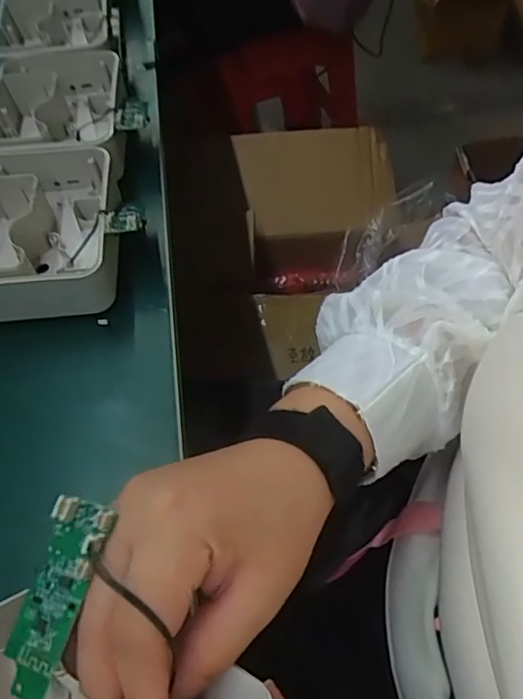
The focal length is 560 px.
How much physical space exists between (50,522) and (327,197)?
0.840 metres

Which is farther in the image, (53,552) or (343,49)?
(343,49)

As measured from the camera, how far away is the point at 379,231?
0.847 meters

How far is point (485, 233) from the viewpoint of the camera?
324mm

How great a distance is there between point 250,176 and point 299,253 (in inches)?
6.21

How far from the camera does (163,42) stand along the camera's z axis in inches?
36.90

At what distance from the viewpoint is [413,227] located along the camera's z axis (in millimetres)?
798

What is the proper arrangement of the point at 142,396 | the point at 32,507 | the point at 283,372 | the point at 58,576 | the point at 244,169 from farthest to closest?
the point at 244,169
the point at 283,372
the point at 142,396
the point at 32,507
the point at 58,576

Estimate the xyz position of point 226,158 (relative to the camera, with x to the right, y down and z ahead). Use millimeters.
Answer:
(-57, -312, 938)

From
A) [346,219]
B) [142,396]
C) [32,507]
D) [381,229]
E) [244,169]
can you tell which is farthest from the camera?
[346,219]

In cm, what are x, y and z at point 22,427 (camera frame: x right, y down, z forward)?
(-14.6, 4.8, 34.7)

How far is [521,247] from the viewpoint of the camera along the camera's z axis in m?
0.301

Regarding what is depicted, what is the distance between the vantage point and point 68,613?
202 millimetres

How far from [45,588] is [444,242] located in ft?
0.907

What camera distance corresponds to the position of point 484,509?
9.66 inches

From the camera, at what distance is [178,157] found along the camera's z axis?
90.7 centimetres

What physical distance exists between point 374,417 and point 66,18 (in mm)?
545

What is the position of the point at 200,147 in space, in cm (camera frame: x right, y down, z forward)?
(-9.7, -32.0, 91.5)

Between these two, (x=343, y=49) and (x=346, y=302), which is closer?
(x=346, y=302)

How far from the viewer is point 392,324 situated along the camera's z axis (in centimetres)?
30.7

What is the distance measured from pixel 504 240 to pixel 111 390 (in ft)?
0.816

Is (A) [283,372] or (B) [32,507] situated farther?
(A) [283,372]

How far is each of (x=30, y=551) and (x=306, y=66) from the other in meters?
1.087
